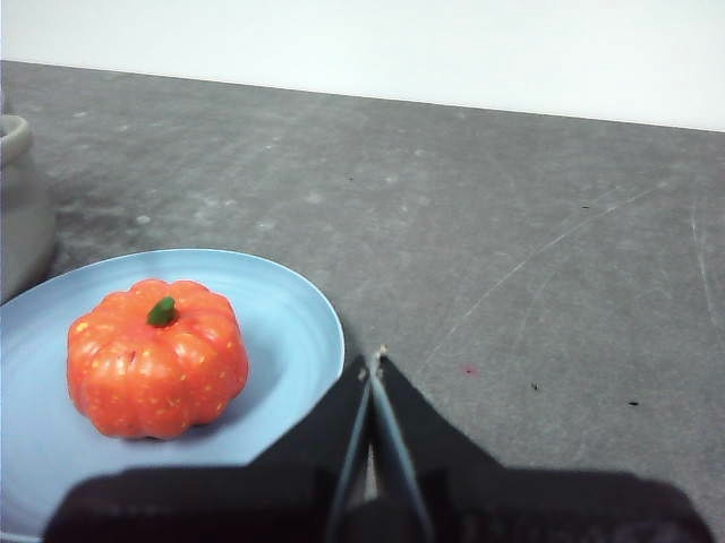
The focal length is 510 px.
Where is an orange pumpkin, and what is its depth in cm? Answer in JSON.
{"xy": [160, 364], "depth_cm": 21.8}
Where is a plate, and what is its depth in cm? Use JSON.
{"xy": [53, 447], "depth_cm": 24.0}
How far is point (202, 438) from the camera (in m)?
0.25
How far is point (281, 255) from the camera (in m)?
0.39
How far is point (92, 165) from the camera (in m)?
0.51
